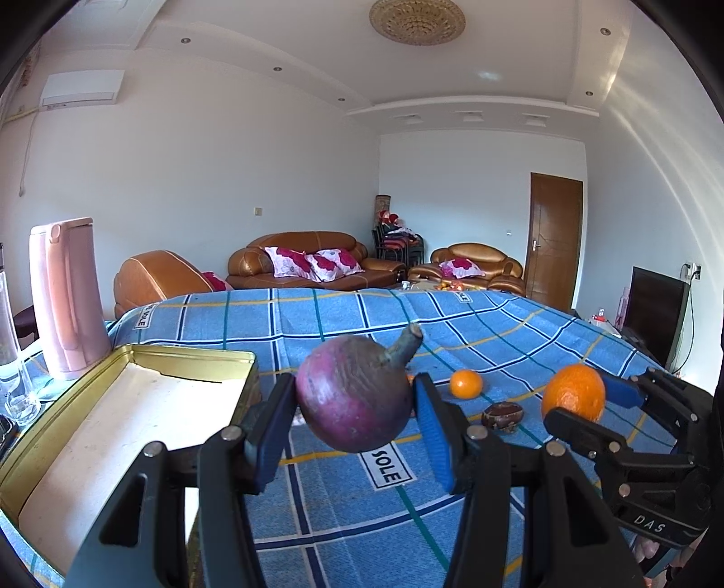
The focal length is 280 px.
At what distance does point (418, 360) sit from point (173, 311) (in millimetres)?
406

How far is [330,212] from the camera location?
3707 millimetres

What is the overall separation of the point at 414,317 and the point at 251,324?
0.923 ft

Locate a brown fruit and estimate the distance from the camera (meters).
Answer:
[502,415], 0.231 meters

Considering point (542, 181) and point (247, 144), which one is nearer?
point (247, 144)

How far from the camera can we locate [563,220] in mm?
3147

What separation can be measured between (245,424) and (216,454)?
1.7 centimetres

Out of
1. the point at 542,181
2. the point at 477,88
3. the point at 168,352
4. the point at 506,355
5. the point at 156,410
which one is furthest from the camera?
the point at 542,181

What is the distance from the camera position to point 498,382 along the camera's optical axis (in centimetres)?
32.6

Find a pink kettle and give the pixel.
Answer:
[66,294]

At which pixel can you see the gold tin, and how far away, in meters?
(136,358), 0.273 meters

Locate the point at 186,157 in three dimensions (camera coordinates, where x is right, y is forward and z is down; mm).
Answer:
(-1544, 1926, -1407)

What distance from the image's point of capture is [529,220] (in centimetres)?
344.1

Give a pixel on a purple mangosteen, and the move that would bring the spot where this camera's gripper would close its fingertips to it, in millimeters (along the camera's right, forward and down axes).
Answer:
(355,398), offset (1, -35, -3)

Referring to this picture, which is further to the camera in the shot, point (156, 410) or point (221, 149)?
point (221, 149)

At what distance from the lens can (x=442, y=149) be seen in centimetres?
385.0

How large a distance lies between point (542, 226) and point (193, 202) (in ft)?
14.922

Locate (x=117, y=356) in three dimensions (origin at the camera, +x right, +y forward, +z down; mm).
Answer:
(-293, 247, 59)

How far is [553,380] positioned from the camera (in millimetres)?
134

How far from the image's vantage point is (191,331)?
0.387 metres

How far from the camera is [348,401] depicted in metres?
0.095
